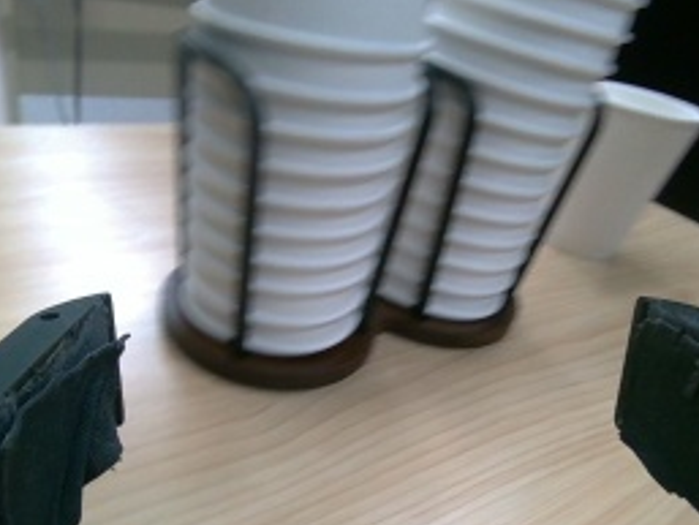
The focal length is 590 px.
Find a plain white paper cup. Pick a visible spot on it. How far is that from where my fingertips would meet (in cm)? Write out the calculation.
Where the fingertips would meet: pixel (360, 354), depth ≈ 11.4 cm
Plain white paper cup: pixel (651, 123), depth ≈ 36.8 cm
Forward = object depth − fingertip depth = 36.8 − 11.4 = 25.4 cm
Right of the fingertips ≈ 20.5 cm
Down from the fingertips ≈ -12.8 cm
Distance = √(forward² + right² + down²) = √(25.4² + 20.5² + (-12.8)²) = 35.1 cm
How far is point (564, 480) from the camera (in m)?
0.243
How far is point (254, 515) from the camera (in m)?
0.204
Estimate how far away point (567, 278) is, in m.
0.402
